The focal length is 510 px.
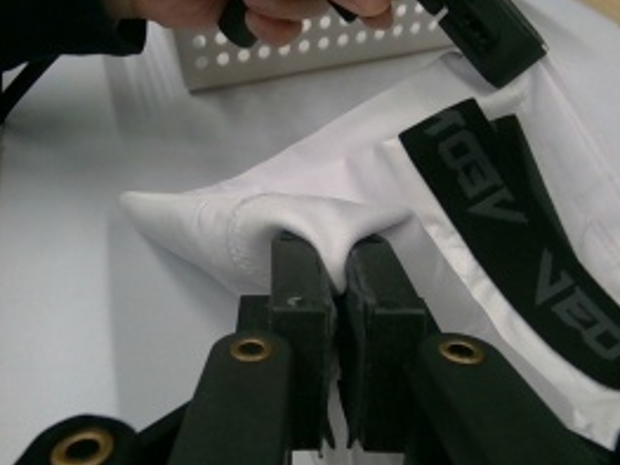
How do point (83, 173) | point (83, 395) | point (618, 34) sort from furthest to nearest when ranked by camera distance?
point (618, 34) > point (83, 173) > point (83, 395)

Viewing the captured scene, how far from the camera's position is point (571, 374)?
0.666 feet

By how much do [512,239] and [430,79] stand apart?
0.079m

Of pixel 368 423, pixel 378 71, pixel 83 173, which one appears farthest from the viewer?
pixel 378 71

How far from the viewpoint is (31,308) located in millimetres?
238

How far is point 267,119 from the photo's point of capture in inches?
13.65

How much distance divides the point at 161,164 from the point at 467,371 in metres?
0.277

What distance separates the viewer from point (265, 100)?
0.363 meters

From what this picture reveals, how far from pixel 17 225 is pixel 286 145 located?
0.541ft

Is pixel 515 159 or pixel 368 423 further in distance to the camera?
pixel 515 159

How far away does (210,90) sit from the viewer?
369mm

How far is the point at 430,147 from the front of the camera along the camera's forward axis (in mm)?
221

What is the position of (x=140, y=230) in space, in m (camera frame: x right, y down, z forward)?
(-0.091, -0.001, 0.270)

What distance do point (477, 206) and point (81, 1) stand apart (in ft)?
0.658

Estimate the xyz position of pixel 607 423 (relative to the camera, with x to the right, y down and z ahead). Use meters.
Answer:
(0.108, 0.070, 0.194)

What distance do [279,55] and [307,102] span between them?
0.042 metres

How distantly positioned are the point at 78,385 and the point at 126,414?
26 mm

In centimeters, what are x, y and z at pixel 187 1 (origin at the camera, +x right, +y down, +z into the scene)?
(-6.1, -11.4, 24.8)

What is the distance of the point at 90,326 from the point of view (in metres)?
0.233

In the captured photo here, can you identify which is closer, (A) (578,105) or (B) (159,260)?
(B) (159,260)

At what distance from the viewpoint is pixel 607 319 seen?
0.674 feet

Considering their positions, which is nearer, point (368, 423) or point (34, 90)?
point (368, 423)

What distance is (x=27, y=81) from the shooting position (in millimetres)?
330
